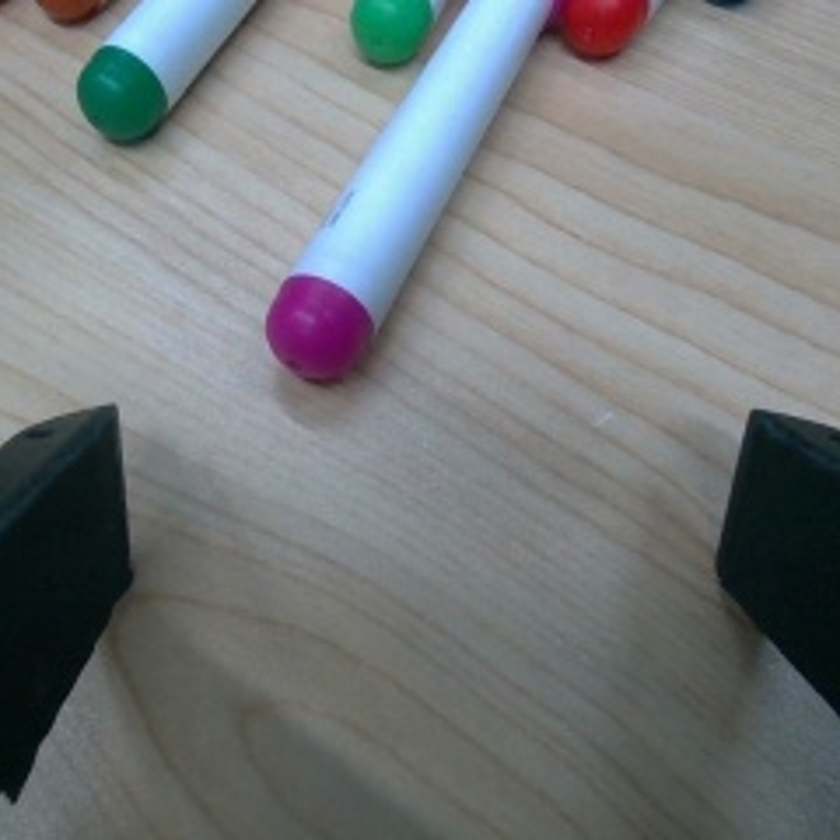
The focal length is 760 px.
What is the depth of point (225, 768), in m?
0.092
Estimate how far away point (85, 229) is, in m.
0.131
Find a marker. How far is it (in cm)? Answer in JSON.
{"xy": [341, 288], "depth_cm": 10.8}
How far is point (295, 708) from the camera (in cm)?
9.5
